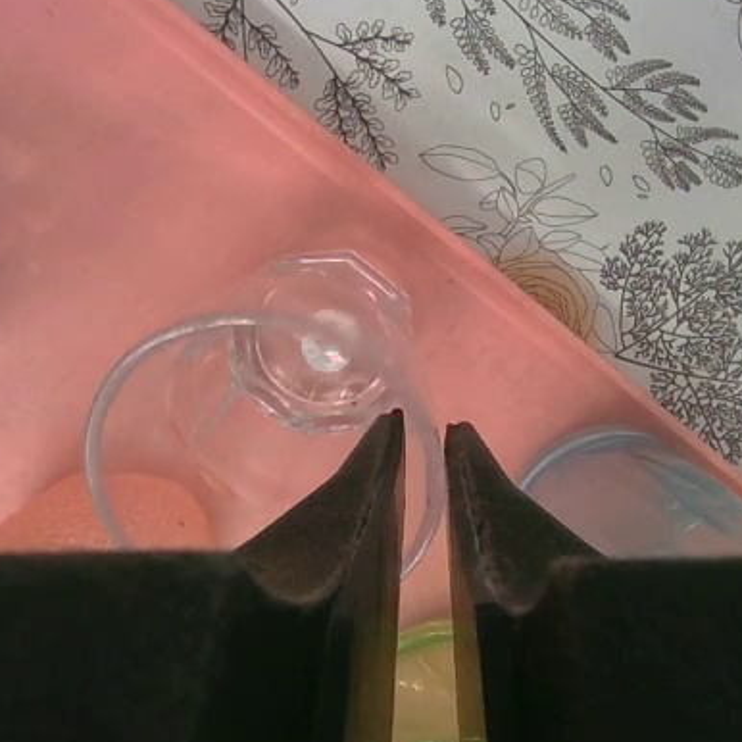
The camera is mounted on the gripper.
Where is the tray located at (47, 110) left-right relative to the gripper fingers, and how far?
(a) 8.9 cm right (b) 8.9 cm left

(b) 8.9 cm left

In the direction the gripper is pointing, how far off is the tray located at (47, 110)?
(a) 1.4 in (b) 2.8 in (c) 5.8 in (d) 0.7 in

(b) 2.8 in

